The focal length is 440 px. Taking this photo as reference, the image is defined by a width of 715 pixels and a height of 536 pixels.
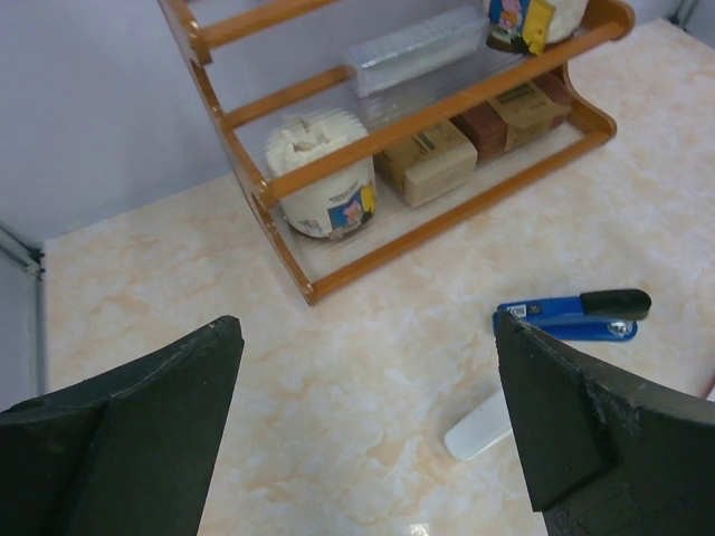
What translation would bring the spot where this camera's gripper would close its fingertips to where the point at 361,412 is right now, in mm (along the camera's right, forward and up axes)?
(-3, 307, -131)

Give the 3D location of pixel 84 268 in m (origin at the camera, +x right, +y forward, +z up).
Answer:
(-0.382, 0.592, 0.000)

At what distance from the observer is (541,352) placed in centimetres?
10.7

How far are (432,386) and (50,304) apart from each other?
1.637 ft

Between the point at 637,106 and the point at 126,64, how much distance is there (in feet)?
2.37

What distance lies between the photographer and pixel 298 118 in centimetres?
49.8

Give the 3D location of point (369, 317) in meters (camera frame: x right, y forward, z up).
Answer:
(0.007, 0.514, -0.058)

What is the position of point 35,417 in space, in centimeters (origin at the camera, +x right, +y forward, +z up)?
(-4.8, 6.4, -2.2)

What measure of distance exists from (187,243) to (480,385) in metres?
0.42

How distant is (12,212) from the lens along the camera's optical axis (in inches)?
22.96

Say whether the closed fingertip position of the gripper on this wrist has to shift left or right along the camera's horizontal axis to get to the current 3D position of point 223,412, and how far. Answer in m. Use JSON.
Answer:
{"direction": "left", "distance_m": 0.043}

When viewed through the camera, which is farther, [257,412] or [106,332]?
[106,332]

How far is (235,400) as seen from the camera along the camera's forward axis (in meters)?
0.47

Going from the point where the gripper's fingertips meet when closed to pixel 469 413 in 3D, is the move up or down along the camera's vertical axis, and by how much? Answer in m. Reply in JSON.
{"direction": "down", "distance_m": 0.117}

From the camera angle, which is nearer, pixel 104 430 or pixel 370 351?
pixel 104 430

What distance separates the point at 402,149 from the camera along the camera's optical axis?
0.56m

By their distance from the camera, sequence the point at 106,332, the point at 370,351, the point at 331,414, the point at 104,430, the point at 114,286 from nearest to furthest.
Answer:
1. the point at 104,430
2. the point at 331,414
3. the point at 370,351
4. the point at 106,332
5. the point at 114,286

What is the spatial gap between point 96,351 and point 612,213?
670 mm

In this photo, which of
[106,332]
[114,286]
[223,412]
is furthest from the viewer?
[114,286]

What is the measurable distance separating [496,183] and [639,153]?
8.52 inches

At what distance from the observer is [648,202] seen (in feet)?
1.87

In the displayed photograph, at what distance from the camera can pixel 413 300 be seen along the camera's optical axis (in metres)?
0.52

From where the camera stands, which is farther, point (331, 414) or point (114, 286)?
point (114, 286)

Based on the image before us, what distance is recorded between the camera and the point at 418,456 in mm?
428

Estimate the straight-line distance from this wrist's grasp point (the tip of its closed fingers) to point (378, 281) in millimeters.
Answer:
390

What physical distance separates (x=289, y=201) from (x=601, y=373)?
17.33 inches

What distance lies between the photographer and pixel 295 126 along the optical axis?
1.602 ft
